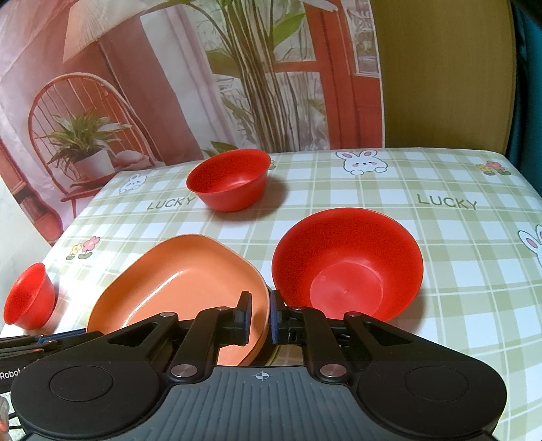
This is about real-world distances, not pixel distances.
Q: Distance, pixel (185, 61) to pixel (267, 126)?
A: 21.2 cm
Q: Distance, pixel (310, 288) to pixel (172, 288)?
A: 12.4 cm
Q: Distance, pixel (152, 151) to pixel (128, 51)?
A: 26.4 cm
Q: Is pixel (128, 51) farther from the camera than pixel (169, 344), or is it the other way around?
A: pixel (128, 51)
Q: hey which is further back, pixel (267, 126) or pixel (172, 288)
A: pixel (267, 126)
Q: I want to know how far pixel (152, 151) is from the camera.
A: 56.4 cm
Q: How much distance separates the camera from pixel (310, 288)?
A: 22.3 cm
